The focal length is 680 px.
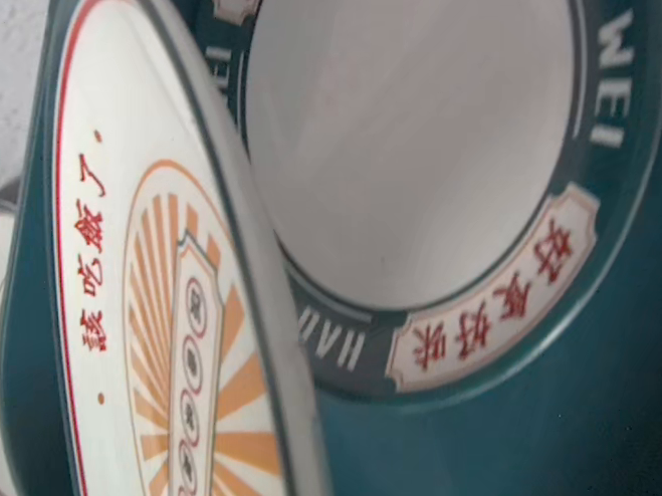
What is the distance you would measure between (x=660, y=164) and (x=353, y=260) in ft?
0.31

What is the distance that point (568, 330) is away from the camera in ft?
0.59

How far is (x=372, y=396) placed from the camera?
0.20 metres

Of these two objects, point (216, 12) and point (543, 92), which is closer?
point (543, 92)

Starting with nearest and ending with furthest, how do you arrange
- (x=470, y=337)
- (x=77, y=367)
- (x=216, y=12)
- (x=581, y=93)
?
(x=581, y=93), (x=470, y=337), (x=77, y=367), (x=216, y=12)

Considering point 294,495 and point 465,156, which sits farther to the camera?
point 465,156

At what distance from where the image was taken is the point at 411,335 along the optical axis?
197 mm

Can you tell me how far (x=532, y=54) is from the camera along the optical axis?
0.17m

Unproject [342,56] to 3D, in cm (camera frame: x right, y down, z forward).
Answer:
(0.4, -5.9, 21.6)

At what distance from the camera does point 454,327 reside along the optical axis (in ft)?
0.61

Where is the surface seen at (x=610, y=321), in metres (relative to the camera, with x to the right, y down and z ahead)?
(0.071, 0.017, 0.173)

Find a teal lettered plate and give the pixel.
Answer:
(427, 72)

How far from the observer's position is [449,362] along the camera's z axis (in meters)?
0.18

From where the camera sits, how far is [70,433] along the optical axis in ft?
0.76

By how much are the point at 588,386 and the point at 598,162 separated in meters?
0.06

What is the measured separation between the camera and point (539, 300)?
0.532 ft

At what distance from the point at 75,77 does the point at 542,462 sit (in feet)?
0.53

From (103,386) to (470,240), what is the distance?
12.1 cm
